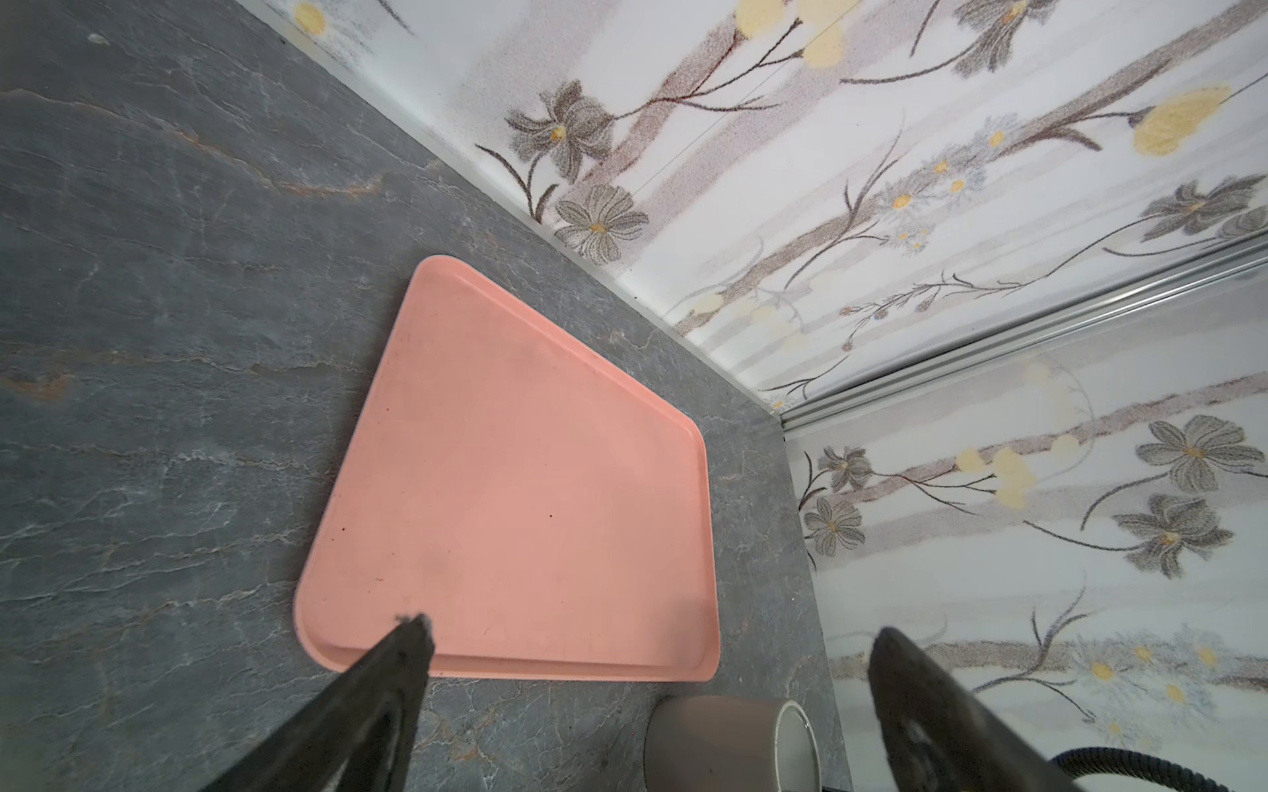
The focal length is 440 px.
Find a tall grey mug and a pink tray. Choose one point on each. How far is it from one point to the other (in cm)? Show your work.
Tall grey mug: at (728, 744), depth ~ 32.4 cm
Pink tray: at (517, 513), depth ~ 33.2 cm
Difference across the image ~ 22.2 cm
Depth difference = 33.2 - 32.4 = 0.8 cm
Distance = sqrt(difference across the image**2 + depth difference**2) = sqrt(22.2**2 + 0.8**2) = 22.2 cm
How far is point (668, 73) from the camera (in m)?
0.401
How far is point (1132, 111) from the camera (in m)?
0.459
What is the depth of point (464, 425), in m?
0.320
